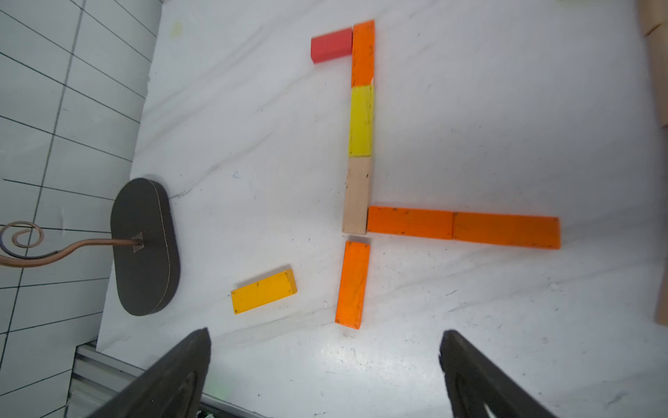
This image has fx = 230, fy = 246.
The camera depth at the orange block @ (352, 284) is 269 mm.
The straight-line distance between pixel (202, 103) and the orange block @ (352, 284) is 381 mm.
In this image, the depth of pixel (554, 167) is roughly 236 mm.
